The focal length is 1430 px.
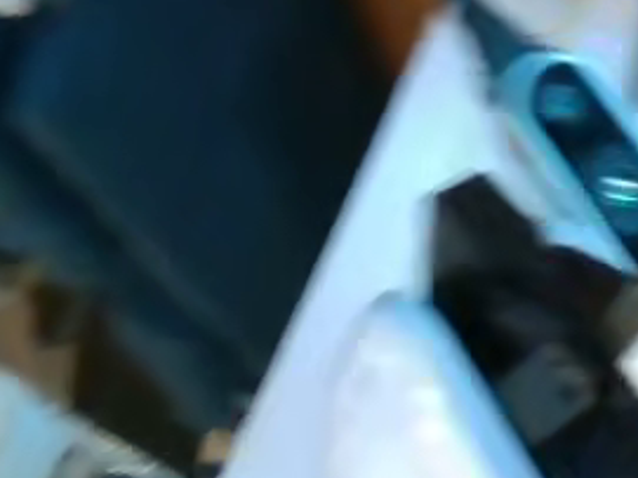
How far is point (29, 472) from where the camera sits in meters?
4.27

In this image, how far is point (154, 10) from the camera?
222.2 centimetres

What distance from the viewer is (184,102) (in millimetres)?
2388

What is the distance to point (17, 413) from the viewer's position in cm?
424.7

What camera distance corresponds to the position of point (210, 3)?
2.40 meters
